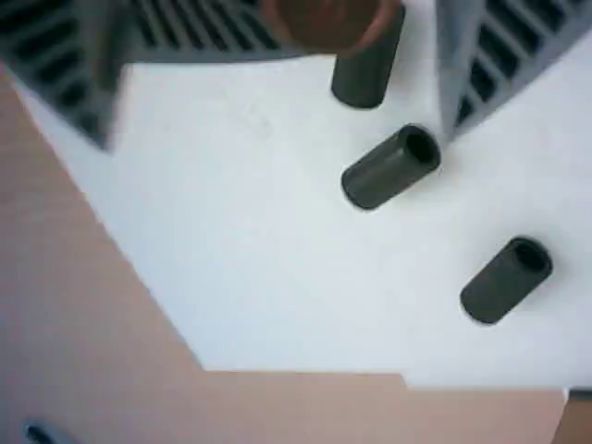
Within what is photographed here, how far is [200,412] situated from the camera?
0.726 feet

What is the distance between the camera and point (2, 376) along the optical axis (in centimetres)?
20.2
